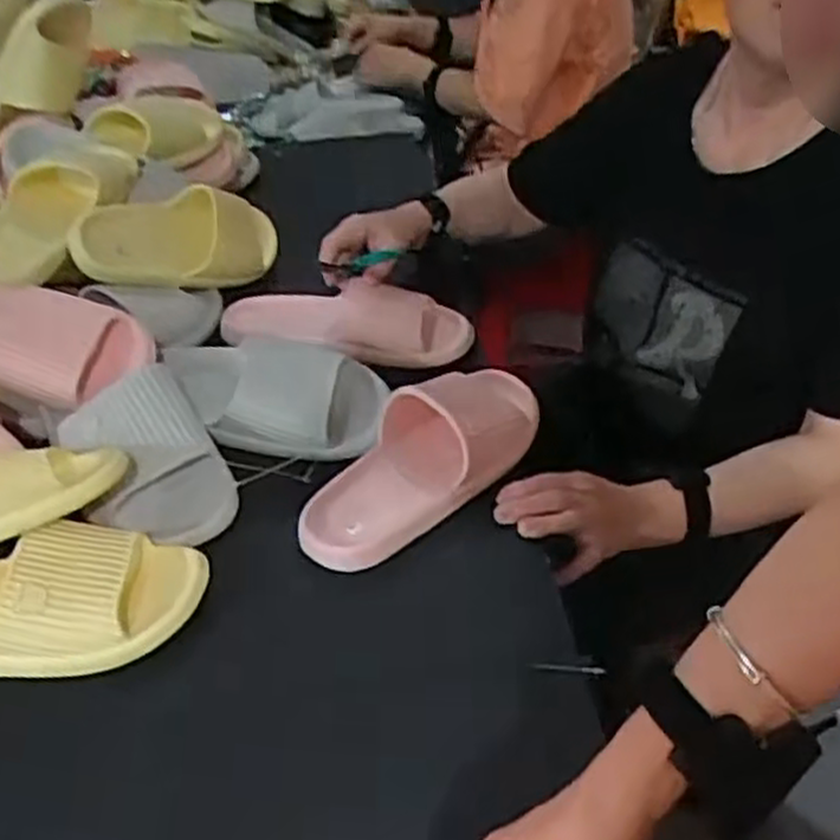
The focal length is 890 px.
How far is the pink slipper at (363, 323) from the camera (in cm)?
93.0
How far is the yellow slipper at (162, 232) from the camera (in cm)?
99.7
